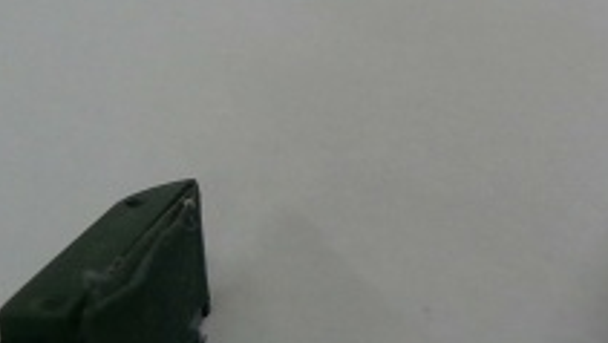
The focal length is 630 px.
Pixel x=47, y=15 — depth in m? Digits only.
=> 0.147
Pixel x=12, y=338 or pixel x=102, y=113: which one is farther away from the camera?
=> pixel x=102, y=113
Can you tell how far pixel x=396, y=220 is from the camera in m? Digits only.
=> 0.117
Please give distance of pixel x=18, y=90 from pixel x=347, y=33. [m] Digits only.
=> 0.069
